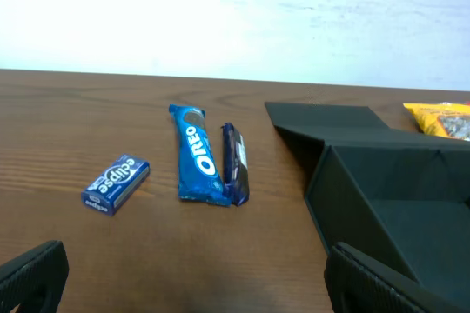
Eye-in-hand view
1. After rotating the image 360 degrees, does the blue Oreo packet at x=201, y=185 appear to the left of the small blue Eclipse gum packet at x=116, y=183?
no
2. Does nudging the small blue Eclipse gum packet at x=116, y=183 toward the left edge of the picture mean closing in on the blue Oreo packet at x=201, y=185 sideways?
no
